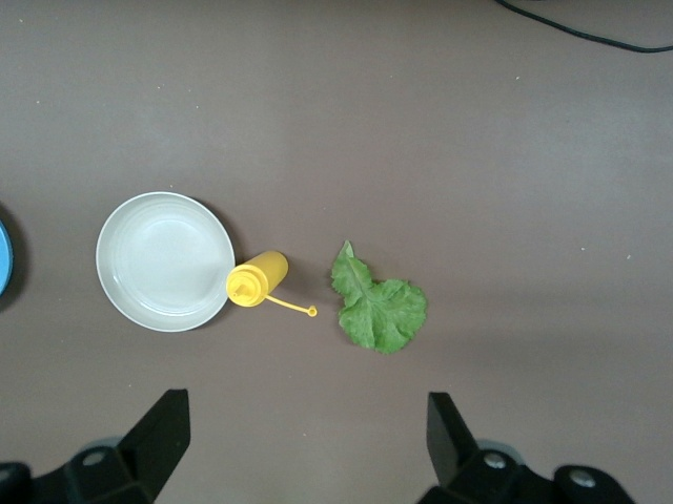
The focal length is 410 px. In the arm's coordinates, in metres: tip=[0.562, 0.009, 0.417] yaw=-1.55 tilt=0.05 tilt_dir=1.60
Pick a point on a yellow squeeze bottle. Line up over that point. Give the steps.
Yellow squeeze bottle: at (253, 278)
Going straight down, the gripper lands at: (342, 262)
Error right in the image ≈ -0.091 m
Error up in the image ≈ 0.002 m
Image right, in the arm's axes = (cos(yaw), sin(yaw)) = (cos(-1.55), sin(-1.55)) = (0.021, -1.000)
Image up, in the arm's axes = (-sin(yaw), cos(yaw)) = (1.000, 0.021)
Move = error right · image right + error up · image up = -0.091 · (0.021, -1.000) + 0.002 · (1.000, 0.021) = (0.000, 0.091) m
Goal = tip + move = (0.562, 0.009) + (0.000, 0.091) = (0.562, 0.100) m
Length of the move = √(0.000² + 0.091²) = 0.091 m
Lined up before moving (within 0.02 m)? 0.091 ≥ 0.02, so no
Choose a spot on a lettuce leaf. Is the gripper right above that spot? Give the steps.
Lettuce leaf: at (382, 315)
Going straight down, the gripper lands at: (342, 262)
Error right in the image ≈ 0.054 m
Error up in the image ≈ -0.076 m
Image right, in the arm's axes = (cos(yaw), sin(yaw)) = (cos(-1.55), sin(-1.55)) = (0.021, -1.000)
Image up, in the arm's axes = (-sin(yaw), cos(yaw)) = (1.000, 0.021)
Move = error right · image right + error up · image up = 0.054 · (0.021, -1.000) + (-0.076) · (1.000, 0.021) = (-0.075, -0.056) m
Goal = tip + move = (0.562, 0.009) + (-0.075, -0.056) = (0.487, -0.047) m
Length of the move = √((-0.075)² + (-0.056)²) = 0.094 m
Lined up (within 0.02 m)? 0.094 ≥ 0.02, so no
